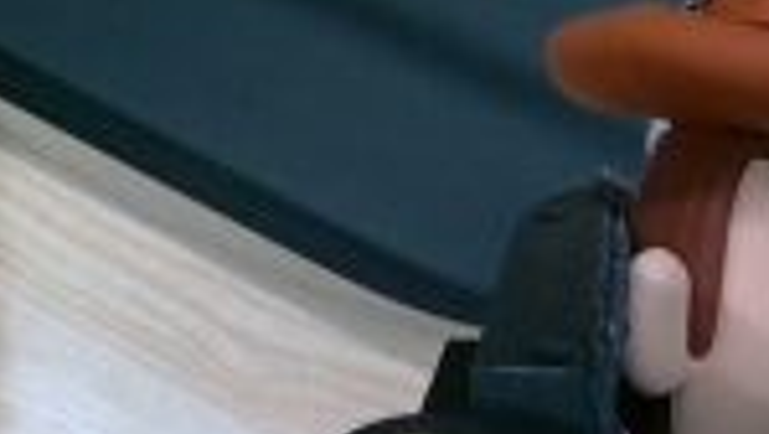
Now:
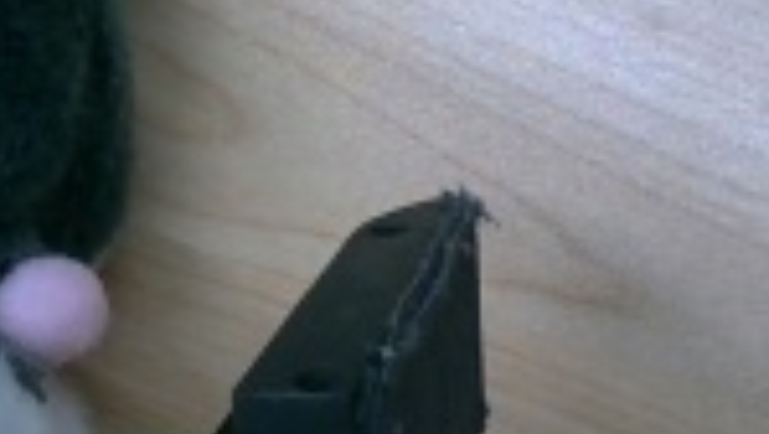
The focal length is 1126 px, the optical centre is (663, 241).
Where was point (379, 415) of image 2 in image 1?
on the gripper
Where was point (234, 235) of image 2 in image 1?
out of view
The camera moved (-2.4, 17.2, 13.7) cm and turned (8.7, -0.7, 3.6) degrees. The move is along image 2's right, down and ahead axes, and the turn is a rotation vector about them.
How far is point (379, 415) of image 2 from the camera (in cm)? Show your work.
In image 1: it moves with the camera, so can't triangulate
Depth by eye ≈ 7.0 cm
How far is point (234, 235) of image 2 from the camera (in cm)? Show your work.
In image 1: out of view, so can't triangulate
Depth by eye ≈ 12.5 cm
